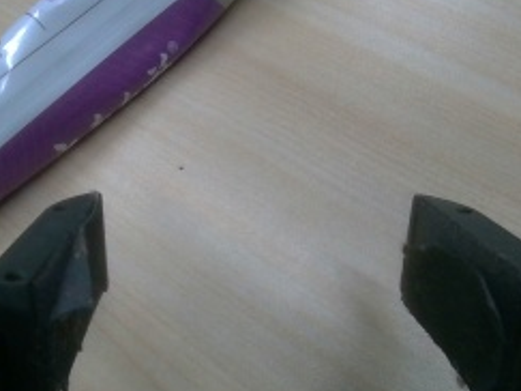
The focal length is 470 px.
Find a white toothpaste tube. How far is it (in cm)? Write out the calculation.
Pixel: (110, 29)
Endpoints: (4, 34), (87, 132)
Size in pixels = √((87 - 4)² + (132 - 34)²) = 128 px
True size ≈ 3.5 cm
Distance from the camera = focal length × true size / size in pixels = 470 × 3.5 / 128 = 12.9 cm
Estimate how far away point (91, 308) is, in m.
0.086
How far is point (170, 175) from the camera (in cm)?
14.3
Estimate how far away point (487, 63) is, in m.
0.150
